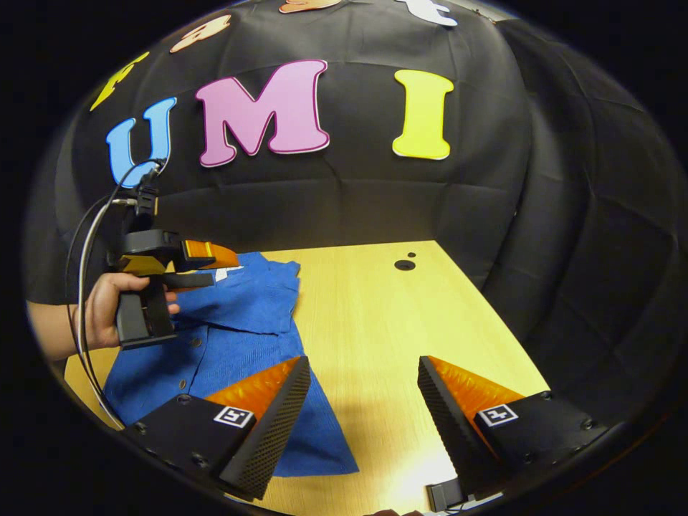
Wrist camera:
1. Is the distance from the camera to pixel (468, 228) smaller than the distance from the camera to pixel (192, 364)? True or false?
false
2. Pixel (471, 359) is how far from the camera?
Estimated at 28.0 cm.
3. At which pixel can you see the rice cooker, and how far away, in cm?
No rice cooker in view, so I can't say.
4. Point to the shirt, then give the depth in cm.
(235, 337), 35.8 cm
5. Which is closer: pixel (498, 369), the worktop @ (385, 322)?
Pixel (498, 369) is nearer the lens.
